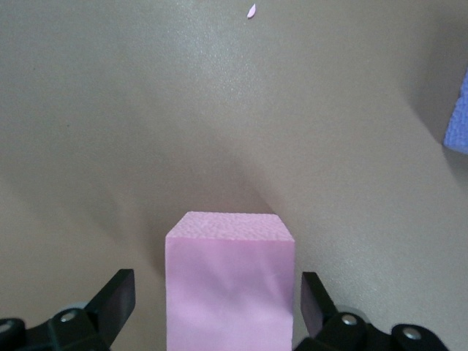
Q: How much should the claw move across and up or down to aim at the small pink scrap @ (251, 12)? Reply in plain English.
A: For a straight-on approach to the small pink scrap @ (251, 12), shift the end effector 2.0 cm right and 16.5 cm up.
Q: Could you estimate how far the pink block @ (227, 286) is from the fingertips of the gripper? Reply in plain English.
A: Right now, the pink block @ (227, 286) is 3.8 cm from the gripper tips.
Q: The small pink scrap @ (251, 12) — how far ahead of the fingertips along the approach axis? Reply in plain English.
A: Only counting the approach direction, the small pink scrap @ (251, 12) is forward of the fingertip plane by 2.7 cm.
